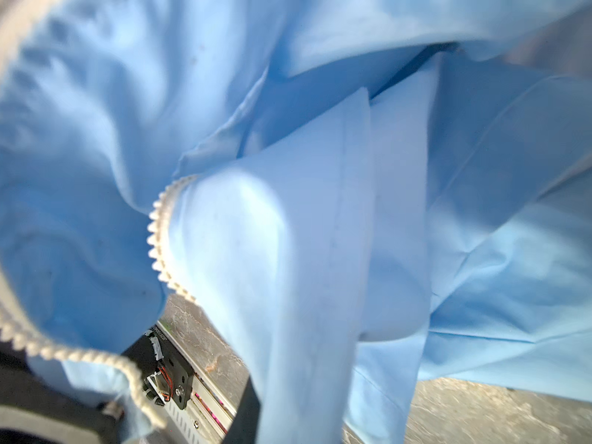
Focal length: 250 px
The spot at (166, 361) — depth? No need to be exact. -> It's about 39 cm away.
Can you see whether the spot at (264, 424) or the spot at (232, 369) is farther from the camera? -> The spot at (232, 369) is more distant.
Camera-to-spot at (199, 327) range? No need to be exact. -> Maybe 35 cm.
